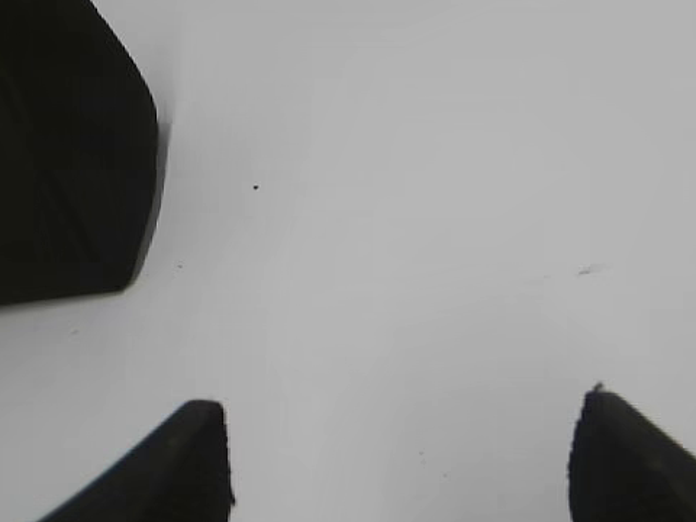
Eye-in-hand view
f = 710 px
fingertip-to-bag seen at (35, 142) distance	31.0 cm
